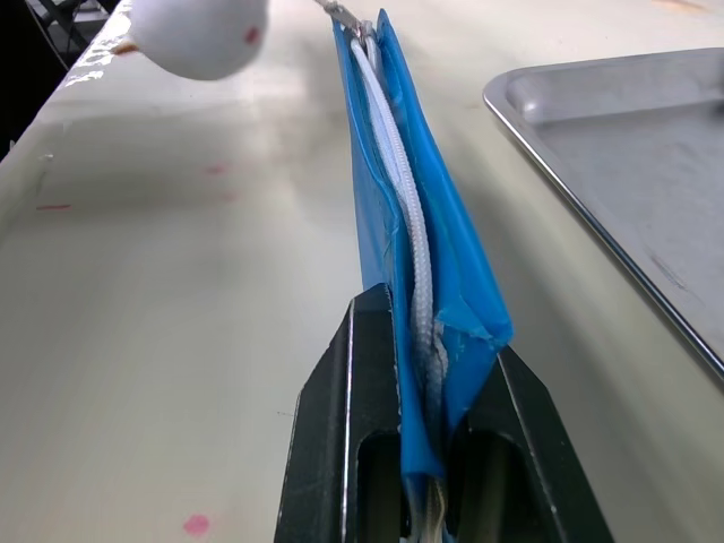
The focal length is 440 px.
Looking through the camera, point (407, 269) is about 7.9cm away.
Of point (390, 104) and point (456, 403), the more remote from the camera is point (390, 104).
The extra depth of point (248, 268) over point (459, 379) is 12.2cm.
